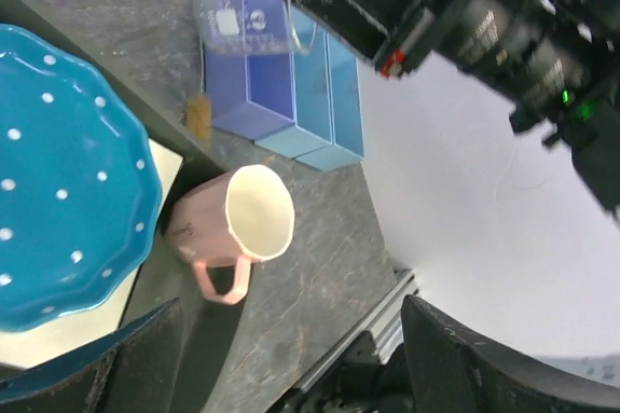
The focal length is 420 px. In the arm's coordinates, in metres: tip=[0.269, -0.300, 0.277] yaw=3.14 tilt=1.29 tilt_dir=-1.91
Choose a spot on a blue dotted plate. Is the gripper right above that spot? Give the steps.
Blue dotted plate: pixel (55, 188)
Going straight down, the gripper lands at: (52, 337)
Offset right in the image ≈ -0.018 m
Offset up in the image ≈ 0.100 m
Image right, in the arm's axes = (cos(yaw), sin(yaw)) = (cos(3.14), sin(3.14)) = (-1.000, 0.002)
Image up, in the arm's axes = (-sin(yaw), cos(yaw)) = (-0.002, -1.000)
Move = offset right × image right + offset up × image up = -0.018 × (-1.000, 0.002) + 0.100 × (-0.002, -1.000) = (0.018, -0.100) m
Target = tip + move = (0.269, -0.300) + (0.018, -0.100) = (0.287, -0.400) m
Distance to move = √(0.018² + (-0.100)²) = 0.102 m
Lined up (within 0.02 m)? 0.102 ≥ 0.02, so no
